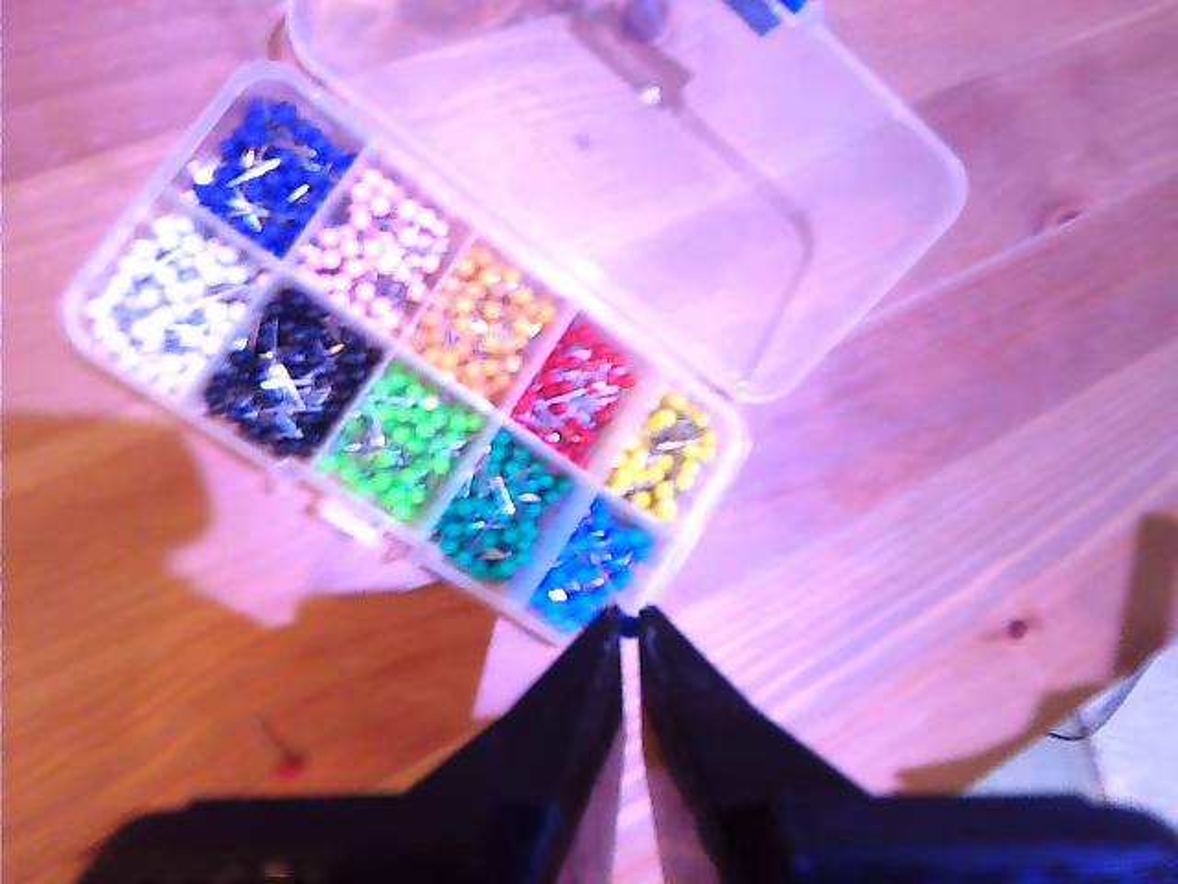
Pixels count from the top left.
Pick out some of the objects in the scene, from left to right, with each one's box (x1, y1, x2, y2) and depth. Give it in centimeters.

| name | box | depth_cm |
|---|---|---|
| clear plastic compartment box | [63, 0, 966, 641] | 17.9 |
| colorful ball head pin | [188, 98, 355, 258] | 16.4 |
| red pin | [258, 718, 307, 781] | 17.5 |
| colorful ball head pin | [317, 363, 486, 523] | 17.1 |
| colorful ball head pin | [433, 431, 572, 582] | 17.9 |
| colorful ball head pin | [530, 497, 655, 634] | 18.5 |
| colorful ball head pin | [607, 392, 718, 521] | 18.9 |

